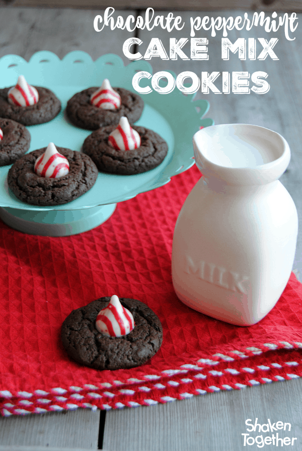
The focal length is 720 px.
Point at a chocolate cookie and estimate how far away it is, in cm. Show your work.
Position in the image: (111, 347)
Opposite edges: (62, 337), (161, 335)
Apparent size = sqrt((161 - 62)^2 + (337 - 335)^2) = 99 px
True size: about 6.0 cm
Distance = focal length * true size / apparent size = 720 * 6.0 / 99 = 43.6 cm
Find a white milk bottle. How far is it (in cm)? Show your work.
Position in the image: (235, 225)
Opposite edges: (227, 321), (245, 125)
Apparent size = sqrt((245 - 227)^2 + (321 - 125)^2) = 197 px
True size: about 11.7 cm
Distance = focal length * true size / apparent size = 720 * 11.7 / 197 = 42.8 cm
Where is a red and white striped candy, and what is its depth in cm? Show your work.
Position in the image: (115, 319)
Opposite edges: (111, 296), (119, 336)
Apparent size = sqrt((119 - 111)^2 + (336 - 296)^2) = 41 px
True size: about 2.4 cm
Distance = focal length * true size / apparent size = 720 * 2.4 / 41 = 42.1 cm
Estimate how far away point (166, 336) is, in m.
0.450
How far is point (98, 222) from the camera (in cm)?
55.1
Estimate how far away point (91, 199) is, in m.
0.520
